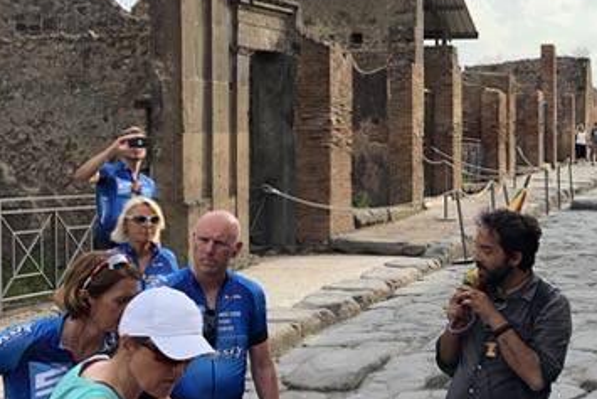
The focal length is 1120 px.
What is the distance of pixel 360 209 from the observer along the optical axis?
15379mm

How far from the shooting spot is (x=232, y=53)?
39.5ft

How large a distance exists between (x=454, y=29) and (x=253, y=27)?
14059 mm

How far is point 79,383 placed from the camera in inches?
99.8

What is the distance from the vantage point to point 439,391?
659cm

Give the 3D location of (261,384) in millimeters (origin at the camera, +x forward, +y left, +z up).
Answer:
(3932, 129, -646)

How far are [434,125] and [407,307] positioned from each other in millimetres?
11302

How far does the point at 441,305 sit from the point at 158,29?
396 cm

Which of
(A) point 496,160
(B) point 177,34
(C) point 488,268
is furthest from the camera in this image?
(A) point 496,160

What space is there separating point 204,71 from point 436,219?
586 cm

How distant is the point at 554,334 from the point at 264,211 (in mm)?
10627

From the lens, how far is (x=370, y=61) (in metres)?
19.2

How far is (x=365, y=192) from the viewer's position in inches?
730

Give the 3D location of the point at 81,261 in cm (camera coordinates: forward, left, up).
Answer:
(316, 60, -17)

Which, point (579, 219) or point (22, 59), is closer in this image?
point (22, 59)

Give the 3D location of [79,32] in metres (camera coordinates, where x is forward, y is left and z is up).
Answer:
(14.92, 2.83, 2.16)

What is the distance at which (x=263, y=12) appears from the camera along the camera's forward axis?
42.1 feet

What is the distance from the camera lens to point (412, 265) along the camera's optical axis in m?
11.7

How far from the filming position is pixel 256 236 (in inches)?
550

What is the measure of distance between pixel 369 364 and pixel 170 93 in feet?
15.5

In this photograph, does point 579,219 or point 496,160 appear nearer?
point 579,219

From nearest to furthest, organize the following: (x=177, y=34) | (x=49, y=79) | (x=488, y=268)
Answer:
1. (x=488, y=268)
2. (x=177, y=34)
3. (x=49, y=79)

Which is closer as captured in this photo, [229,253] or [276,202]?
[229,253]
